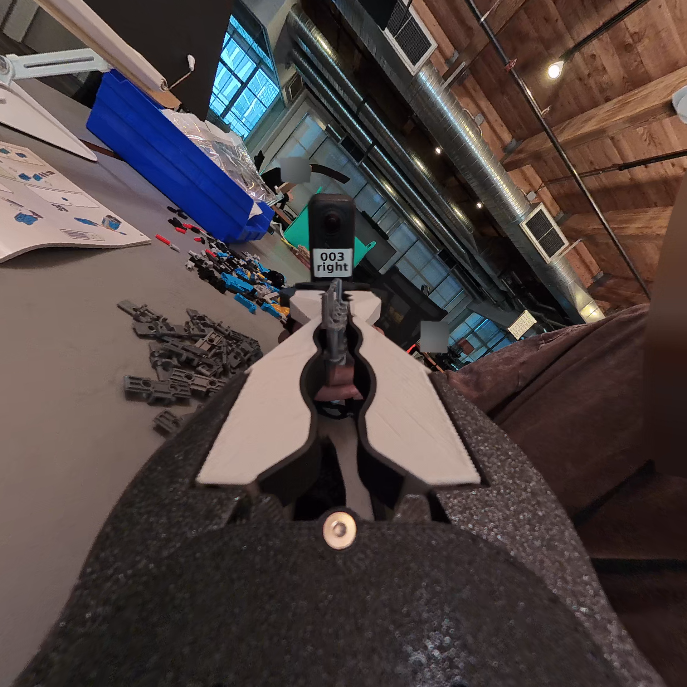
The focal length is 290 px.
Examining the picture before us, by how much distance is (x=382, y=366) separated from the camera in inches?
3.87

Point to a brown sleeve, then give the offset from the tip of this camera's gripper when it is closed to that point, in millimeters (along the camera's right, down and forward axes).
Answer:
(557, 390), offset (255, 71, 191)

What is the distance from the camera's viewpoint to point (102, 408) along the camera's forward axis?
0.490 feet

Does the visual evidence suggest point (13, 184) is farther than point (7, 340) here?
Yes

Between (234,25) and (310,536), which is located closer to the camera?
(310,536)

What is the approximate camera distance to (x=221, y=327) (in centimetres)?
29.5

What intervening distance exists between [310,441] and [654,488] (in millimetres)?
330

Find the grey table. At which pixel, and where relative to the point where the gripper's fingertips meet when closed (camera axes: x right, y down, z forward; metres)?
(56, 372), offset (-0.145, 0.029, -0.007)

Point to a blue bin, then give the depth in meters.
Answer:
(174,163), 0.486 meters

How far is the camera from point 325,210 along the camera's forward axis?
0.869 ft

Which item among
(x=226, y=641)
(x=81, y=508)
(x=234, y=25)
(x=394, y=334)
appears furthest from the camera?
(x=234, y=25)

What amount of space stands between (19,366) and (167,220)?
0.361 metres

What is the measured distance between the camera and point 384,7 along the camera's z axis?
2.251ft

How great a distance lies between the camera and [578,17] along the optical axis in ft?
7.535

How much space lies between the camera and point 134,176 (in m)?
0.463

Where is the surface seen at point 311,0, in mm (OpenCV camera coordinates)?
(-454, -4918, 4129)

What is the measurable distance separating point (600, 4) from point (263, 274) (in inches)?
138.64

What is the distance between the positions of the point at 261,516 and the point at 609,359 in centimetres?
40.9

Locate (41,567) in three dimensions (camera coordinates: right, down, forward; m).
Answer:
(-0.100, 0.074, 0.095)

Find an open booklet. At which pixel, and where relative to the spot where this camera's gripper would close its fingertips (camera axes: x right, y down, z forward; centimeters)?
(56, 215), offset (-22.8, -8.7, 7.6)

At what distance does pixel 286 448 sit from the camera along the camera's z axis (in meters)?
0.070
